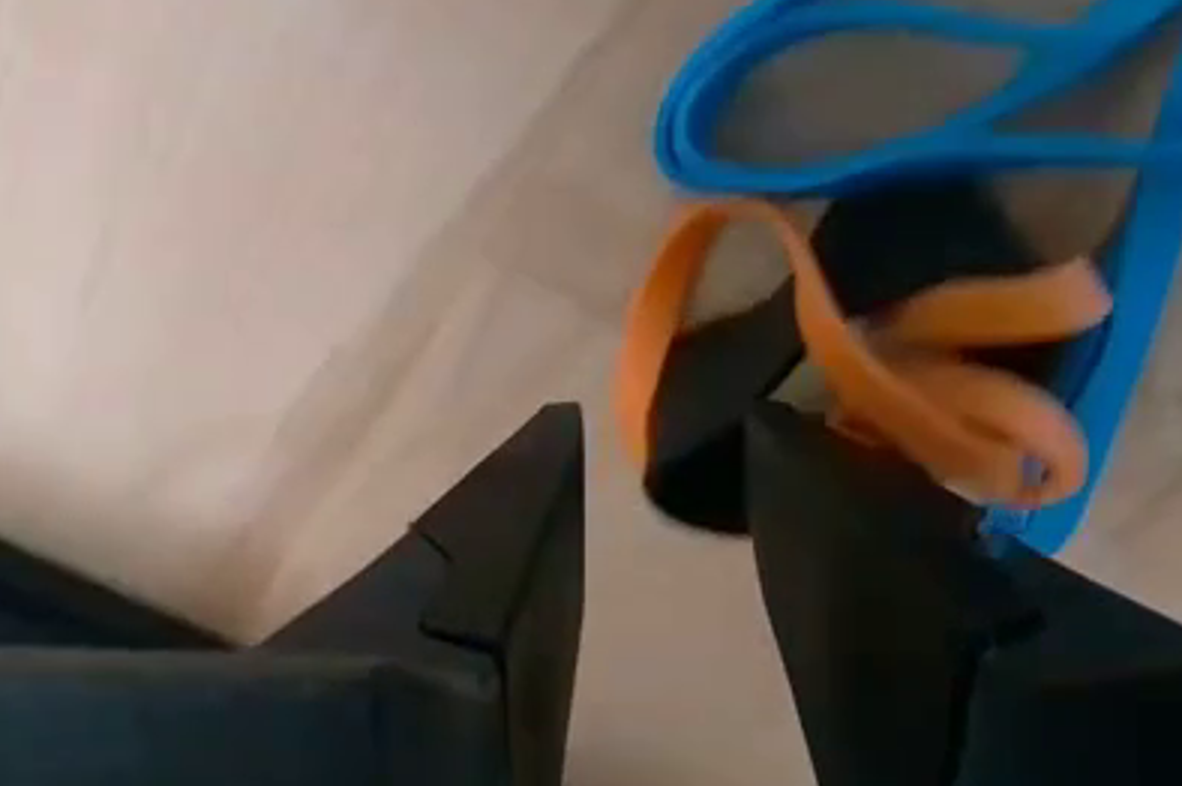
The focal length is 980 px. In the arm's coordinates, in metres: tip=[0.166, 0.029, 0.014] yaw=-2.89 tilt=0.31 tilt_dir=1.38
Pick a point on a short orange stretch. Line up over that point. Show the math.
Short orange stretch: at (931, 403)
Where the gripper would land: (666, 368)
Gap right in the image ~ 0.027 m
Gap up in the image ~ 0.013 m (as if seen from straight overhead; perspective puts the point's pixel below the landing spot)
Image right, in the arm's axes = (cos(yaw), sin(yaw)) = (cos(-2.89), sin(-2.89)) = (-0.969, -0.249)
Image up, in the arm's axes = (-sin(yaw), cos(yaw)) = (0.249, -0.969)
Move = gap right * image right + gap up * image up = 0.027 * (-0.969, -0.249) + 0.013 * (0.249, -0.969) = (-0.023, -0.019) m
New position = tip + move = (0.166, 0.029) + (-0.023, -0.019) = (0.143, 0.010) m
Distance to move = sqrt((-0.023)**2 + (-0.019)**2) = 0.030 m
Already lined up (within 0.02 m)? 0.030 >= 0.02, so no
